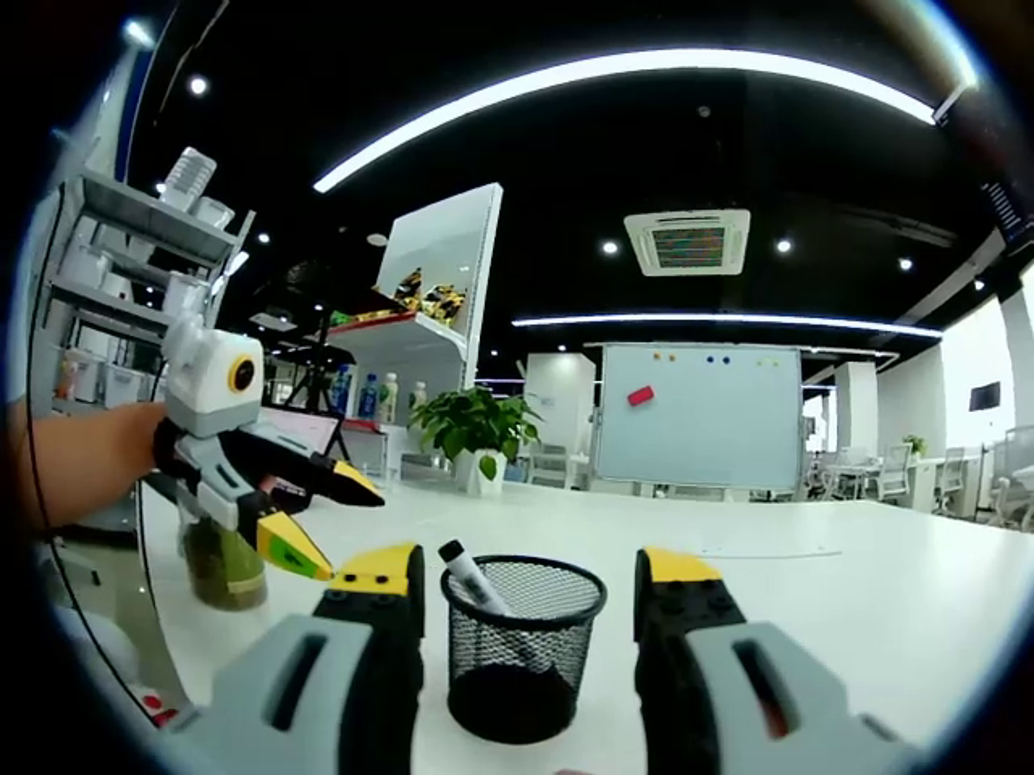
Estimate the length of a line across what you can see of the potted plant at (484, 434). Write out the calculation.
Actual size ≈ 26.9 cm
Edges: (445, 392), (509, 461)
Size in the image = √((509 - 445)² + (461 - 392)²) = 94 px
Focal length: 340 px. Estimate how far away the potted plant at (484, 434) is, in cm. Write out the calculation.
Depth = focal length × actual size / size in the image = 340 × 26.9 / 94 = 97.3 cm
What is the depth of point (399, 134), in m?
1.54
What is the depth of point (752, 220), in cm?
244.6
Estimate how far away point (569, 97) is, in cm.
171.3
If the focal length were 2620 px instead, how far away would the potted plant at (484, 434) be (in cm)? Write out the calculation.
Depth = focal length × actual size / size in the image = 2620 × 26.9 / 94 = 749.8 cm
